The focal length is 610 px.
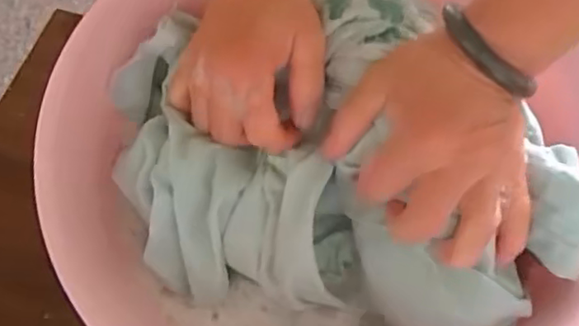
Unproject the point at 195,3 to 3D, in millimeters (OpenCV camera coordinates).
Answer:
(-68, -115, 429)

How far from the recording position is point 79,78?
0.386m

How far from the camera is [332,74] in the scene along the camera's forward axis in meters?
0.370

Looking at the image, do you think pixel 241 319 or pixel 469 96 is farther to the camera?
pixel 241 319

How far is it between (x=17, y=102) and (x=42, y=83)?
26mm

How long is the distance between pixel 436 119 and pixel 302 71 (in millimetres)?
85

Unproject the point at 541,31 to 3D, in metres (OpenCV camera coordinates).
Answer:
(0.128, -0.067, 0.311)

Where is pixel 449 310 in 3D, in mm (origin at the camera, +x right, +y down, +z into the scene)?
(84, 77, 332)

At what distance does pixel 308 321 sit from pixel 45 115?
207 millimetres

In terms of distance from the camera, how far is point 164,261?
0.374m

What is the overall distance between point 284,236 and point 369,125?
80 millimetres

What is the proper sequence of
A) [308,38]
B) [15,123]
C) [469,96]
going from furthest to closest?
[15,123], [308,38], [469,96]

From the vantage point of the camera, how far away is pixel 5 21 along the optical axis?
35.14 inches

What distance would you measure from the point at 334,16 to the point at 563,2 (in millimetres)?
132

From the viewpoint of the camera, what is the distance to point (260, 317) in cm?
38.2

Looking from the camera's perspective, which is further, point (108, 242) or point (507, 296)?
point (108, 242)

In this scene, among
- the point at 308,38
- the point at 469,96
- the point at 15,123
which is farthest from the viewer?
the point at 15,123

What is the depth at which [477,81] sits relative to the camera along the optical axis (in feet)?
1.074

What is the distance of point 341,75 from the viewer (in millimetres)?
367

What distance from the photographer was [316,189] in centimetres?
35.6

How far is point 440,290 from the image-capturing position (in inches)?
13.24

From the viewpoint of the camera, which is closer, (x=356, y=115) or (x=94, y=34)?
(x=356, y=115)

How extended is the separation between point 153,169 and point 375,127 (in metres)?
0.137
